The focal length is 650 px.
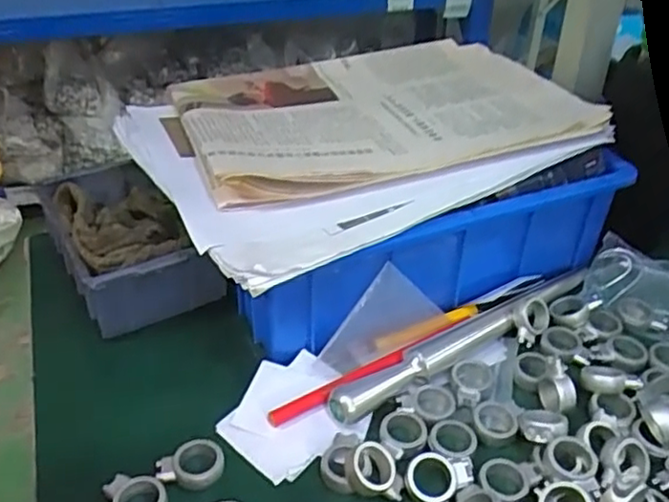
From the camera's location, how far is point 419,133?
0.457m

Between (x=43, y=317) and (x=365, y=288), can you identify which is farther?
(x=43, y=317)

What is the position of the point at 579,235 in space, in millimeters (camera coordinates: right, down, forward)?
(178, -11, 473)

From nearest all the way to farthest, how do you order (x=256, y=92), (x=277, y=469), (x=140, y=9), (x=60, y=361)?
(x=277, y=469) < (x=60, y=361) < (x=256, y=92) < (x=140, y=9)

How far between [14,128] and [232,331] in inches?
99.20

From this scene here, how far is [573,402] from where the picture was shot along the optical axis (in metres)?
0.375

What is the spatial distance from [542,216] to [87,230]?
29.6cm

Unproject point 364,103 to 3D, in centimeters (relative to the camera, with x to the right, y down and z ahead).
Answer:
(2.2, -11.0, 48.6)

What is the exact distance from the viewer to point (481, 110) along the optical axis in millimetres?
474

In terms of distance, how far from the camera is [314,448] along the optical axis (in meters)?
0.361

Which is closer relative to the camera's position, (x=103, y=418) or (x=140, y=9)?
(x=103, y=418)

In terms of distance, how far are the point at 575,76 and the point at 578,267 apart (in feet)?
0.489

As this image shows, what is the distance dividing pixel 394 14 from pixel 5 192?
53.14 inches

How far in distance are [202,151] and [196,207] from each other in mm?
35

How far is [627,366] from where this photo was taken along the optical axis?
0.412 metres

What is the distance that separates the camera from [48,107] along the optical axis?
8.144 ft

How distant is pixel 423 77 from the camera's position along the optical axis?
0.534 meters

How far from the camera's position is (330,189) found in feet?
1.342

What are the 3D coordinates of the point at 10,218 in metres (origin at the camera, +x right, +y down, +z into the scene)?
(-0.955, -0.096, 1.924)

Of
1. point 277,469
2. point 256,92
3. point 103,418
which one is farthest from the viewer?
point 256,92

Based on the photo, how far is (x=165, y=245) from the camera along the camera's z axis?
1.389 feet

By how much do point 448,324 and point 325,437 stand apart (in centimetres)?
11.6

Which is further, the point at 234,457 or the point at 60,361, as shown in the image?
the point at 60,361
